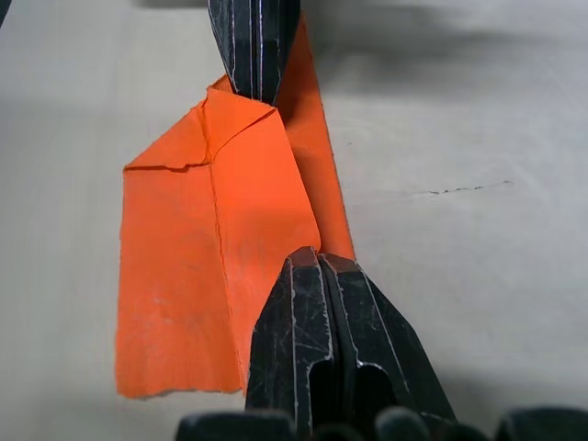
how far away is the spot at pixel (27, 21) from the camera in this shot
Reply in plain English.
In this image, the depth of the spot at pixel (27, 21) is roughly 143mm.
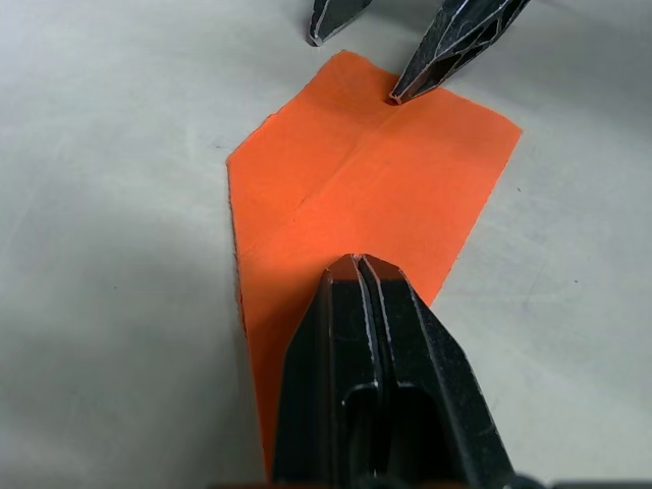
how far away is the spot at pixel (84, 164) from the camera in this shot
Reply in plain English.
In this image, the depth of the spot at pixel (84, 164) is roughly 116mm.
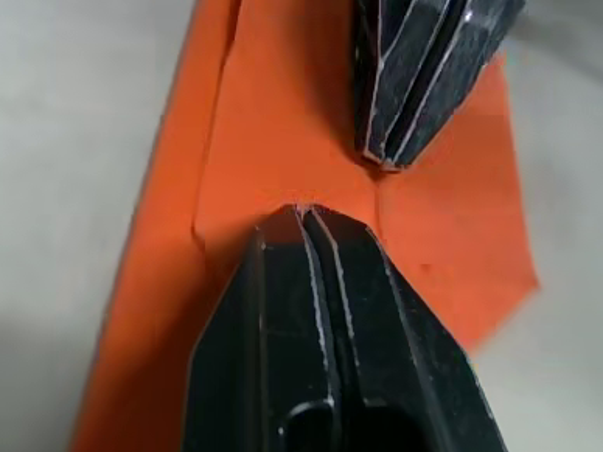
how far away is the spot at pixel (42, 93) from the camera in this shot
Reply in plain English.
In this image, the depth of the spot at pixel (42, 93) is roughly 102mm.
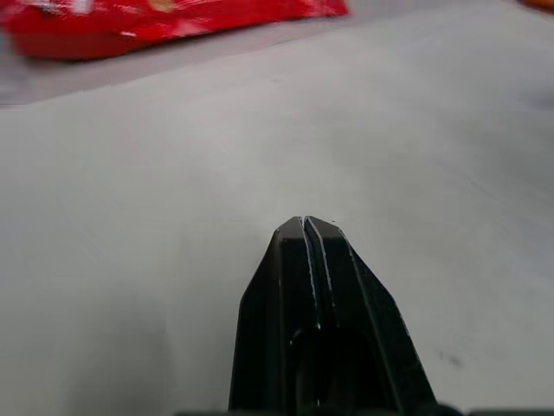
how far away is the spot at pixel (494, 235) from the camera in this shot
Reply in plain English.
In this image, the depth of the spot at pixel (494, 235) is roughly 154mm.
